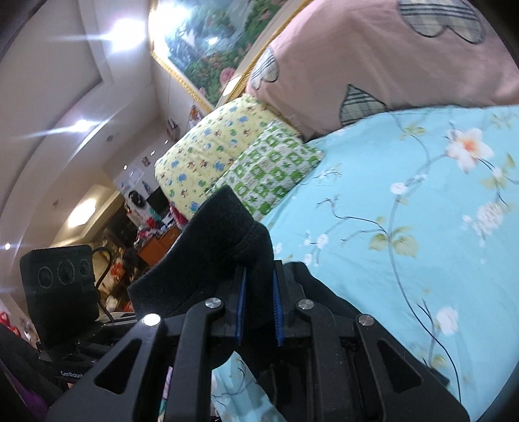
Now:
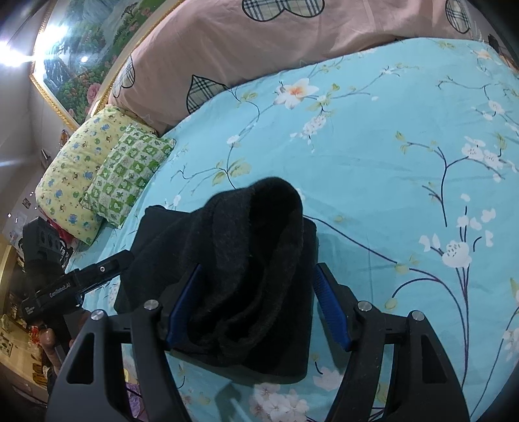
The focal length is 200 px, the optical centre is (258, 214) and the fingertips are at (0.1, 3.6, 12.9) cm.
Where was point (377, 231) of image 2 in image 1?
out of view
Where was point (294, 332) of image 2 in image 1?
out of view
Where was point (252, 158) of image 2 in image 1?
[421, 234]
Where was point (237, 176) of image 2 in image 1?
[401, 254]
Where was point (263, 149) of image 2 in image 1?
[435, 226]
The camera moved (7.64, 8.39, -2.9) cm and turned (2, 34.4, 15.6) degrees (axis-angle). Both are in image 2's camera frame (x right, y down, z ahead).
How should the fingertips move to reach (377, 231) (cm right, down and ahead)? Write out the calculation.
Same point in image 1: out of view, so can't triangulate
Estimated depth ≈ 13.3 cm
Right of the camera ≈ 9.1 cm
Down from the camera ≈ 1.3 cm
From the fingertips = (right, down, depth) - fingertips = (9.1, 1.3, 13.3) - (0.1, 3.6, 12.9) = (9.0, -2.3, 0.4) cm
Would closing now pinch that exact spot? no
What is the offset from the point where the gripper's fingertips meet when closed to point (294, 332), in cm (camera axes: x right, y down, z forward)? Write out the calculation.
Same point in image 1: out of view, so can't triangulate
Estimated depth ≈ 11.3 cm
Right of the camera ≈ 2.4 cm
Down from the camera ≈ 7.8 cm
From the fingertips = (right, down, depth) - fingertips = (2.4, 7.8, 11.3) - (0.1, 3.6, 12.9) = (2.3, 4.2, -1.6) cm
Would closing now pinch that exact spot? no
